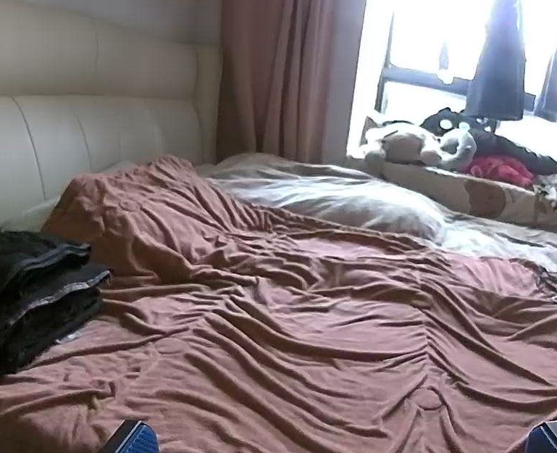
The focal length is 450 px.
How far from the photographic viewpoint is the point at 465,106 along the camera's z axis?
2087 millimetres

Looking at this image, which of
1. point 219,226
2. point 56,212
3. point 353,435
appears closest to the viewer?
point 353,435

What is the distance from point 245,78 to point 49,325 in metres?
1.539

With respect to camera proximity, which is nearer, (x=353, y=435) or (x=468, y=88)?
(x=353, y=435)

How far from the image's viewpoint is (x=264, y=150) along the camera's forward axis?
1933mm

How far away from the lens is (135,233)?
87.2 centimetres

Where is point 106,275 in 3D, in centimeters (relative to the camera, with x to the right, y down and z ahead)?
(-28.8, 7.4, 70.7)

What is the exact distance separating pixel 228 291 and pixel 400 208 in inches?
27.75

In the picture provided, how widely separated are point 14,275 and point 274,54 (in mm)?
1573

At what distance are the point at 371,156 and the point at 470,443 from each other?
1.573 meters

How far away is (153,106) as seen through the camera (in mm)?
1568

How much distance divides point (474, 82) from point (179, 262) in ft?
6.037

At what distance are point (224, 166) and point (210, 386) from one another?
116.1 cm

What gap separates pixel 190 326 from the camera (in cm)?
71.1

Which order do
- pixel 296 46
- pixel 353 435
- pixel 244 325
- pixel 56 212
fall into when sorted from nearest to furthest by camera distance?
pixel 353 435, pixel 244 325, pixel 56 212, pixel 296 46

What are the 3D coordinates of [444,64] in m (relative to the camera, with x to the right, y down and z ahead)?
(0.864, -0.909, 2.205)

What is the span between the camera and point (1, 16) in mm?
858

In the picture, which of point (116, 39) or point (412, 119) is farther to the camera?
point (412, 119)

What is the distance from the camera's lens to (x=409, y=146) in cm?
190.4

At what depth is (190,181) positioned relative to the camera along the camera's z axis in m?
1.233

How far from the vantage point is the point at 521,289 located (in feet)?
3.183

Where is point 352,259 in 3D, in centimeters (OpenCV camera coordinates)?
(17.8, 7.8, 106.8)

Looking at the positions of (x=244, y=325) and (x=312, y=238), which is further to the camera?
(x=312, y=238)
